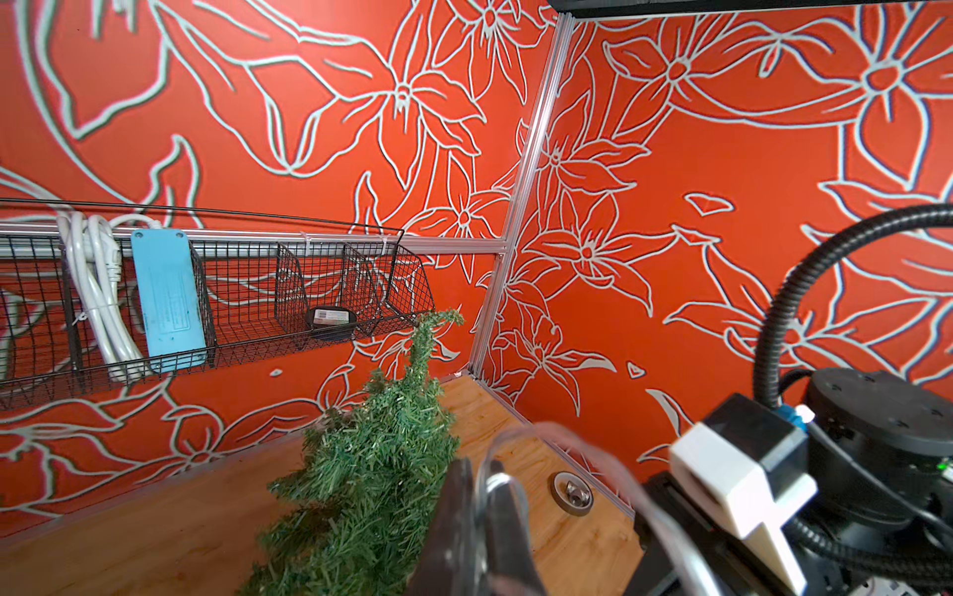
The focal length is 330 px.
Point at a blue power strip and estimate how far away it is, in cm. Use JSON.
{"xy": [160, 247], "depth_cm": 39.7}
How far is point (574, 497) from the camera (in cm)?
71.7
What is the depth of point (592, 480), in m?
0.817
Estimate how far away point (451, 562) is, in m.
0.064
